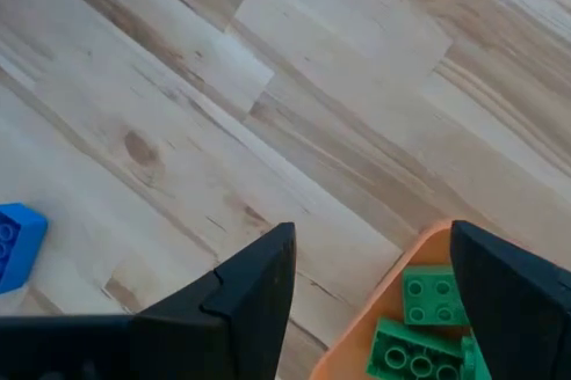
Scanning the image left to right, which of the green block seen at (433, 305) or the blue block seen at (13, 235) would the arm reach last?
the green block
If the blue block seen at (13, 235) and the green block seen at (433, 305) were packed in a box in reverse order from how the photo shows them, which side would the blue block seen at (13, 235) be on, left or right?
right
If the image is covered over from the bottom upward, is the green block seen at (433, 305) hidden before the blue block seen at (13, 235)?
yes
